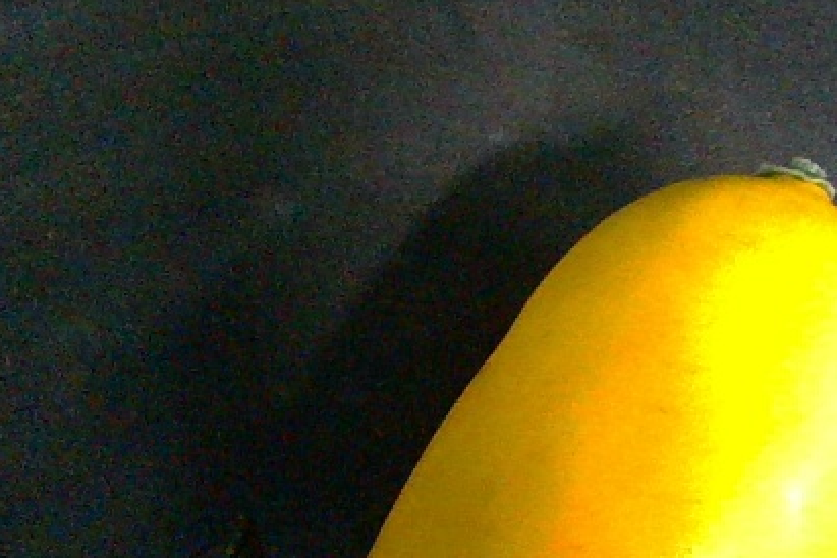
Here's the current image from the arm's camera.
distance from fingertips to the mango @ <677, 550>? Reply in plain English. Straight-line range from the fingertips to the mango @ <677, 550>: 3.3 centimeters.
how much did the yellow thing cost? can't tell from the photo
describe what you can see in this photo a large, smooth yellow-orange fruit or squash with a small greenish stem end fills the lower right, partly cut off by the edge of the photo. it sits against a dark grey, grainy surface and casts a dark shadow to its left. bright light makes its right side glow.
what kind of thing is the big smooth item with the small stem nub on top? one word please fruit
